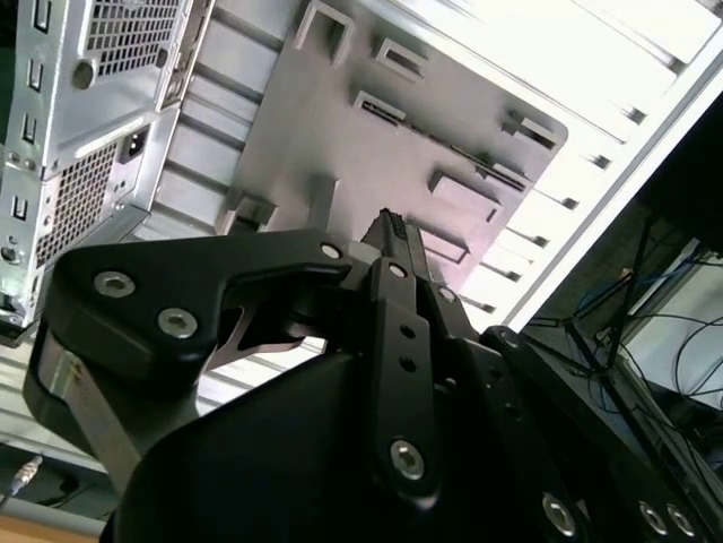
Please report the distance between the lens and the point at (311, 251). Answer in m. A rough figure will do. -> Around 0.11 m.
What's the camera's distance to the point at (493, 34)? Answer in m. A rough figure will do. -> 0.31 m, roughly.
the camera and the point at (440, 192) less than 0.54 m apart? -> Yes
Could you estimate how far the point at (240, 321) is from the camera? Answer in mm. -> It's roughly 99 mm from the lens.
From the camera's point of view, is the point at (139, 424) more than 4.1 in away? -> No
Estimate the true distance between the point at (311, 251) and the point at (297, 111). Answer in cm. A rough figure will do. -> Just about 25 cm.
